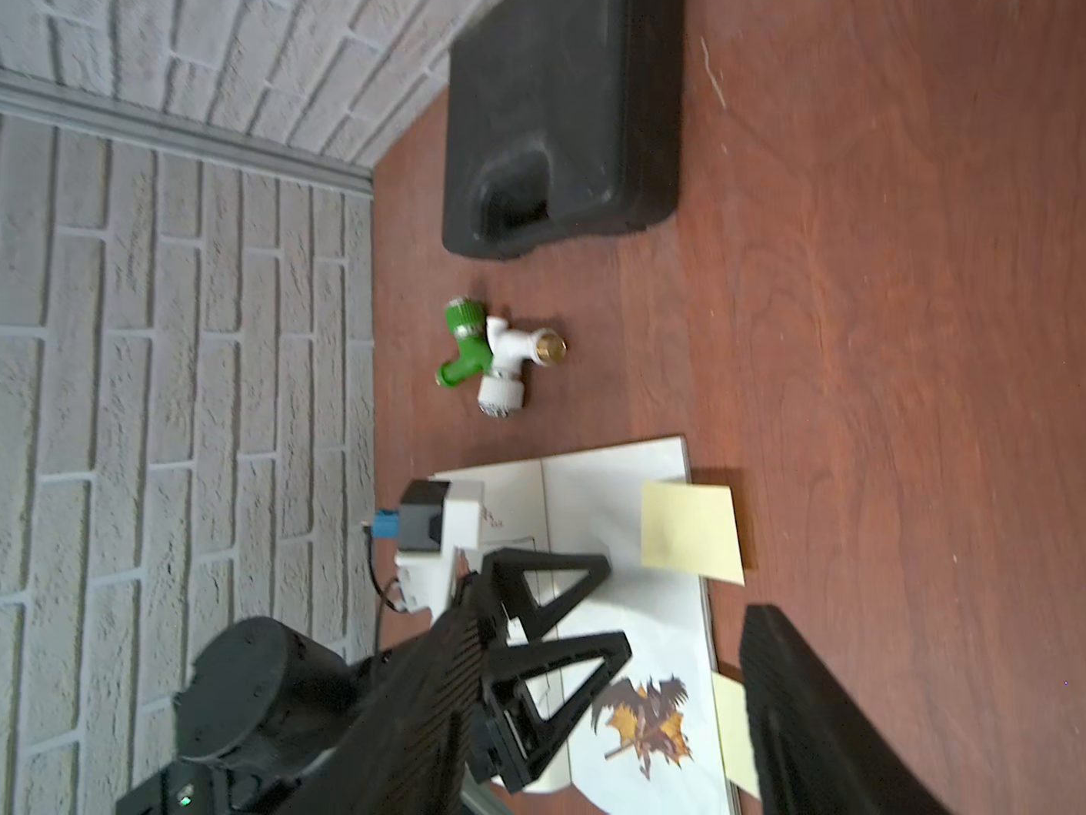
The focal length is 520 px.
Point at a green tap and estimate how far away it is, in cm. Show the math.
Position in the image: (465, 312)
Opposite edges: (463, 381), (473, 301)
Span in the image = sqrt((473 - 463)^2 + (381 - 301)^2) = 81 px
True span: about 8.2 cm
Depth = focal length * true span / span in the image = 520 * 8.2 / 81 = 52.6 cm
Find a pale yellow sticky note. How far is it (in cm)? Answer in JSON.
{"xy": [691, 540], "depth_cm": 33.7}
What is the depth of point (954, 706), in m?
0.232
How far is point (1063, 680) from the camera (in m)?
0.206
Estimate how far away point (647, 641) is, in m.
0.361
